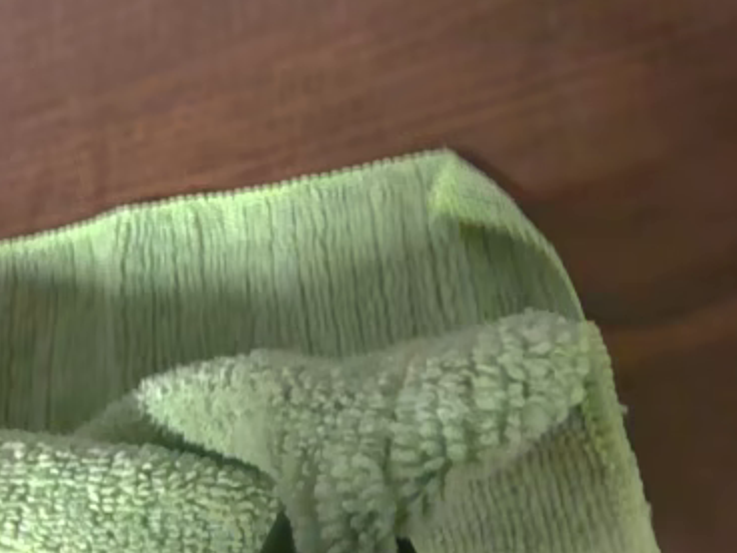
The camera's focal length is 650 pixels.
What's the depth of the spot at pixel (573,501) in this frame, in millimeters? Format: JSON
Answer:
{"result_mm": 140}
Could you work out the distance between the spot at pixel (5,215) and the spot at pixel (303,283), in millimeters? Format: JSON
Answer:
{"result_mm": 105}
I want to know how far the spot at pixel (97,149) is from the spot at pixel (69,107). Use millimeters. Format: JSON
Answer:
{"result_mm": 21}
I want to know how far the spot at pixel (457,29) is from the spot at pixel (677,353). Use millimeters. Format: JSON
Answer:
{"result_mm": 107}
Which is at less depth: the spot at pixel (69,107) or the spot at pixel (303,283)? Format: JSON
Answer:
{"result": "spot at pixel (303,283)"}
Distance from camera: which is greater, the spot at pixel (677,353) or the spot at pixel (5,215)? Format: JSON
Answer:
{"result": "spot at pixel (5,215)"}
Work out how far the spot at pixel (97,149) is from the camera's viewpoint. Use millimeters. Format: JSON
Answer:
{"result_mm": 204}
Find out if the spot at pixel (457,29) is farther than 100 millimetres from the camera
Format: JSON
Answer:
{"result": true}
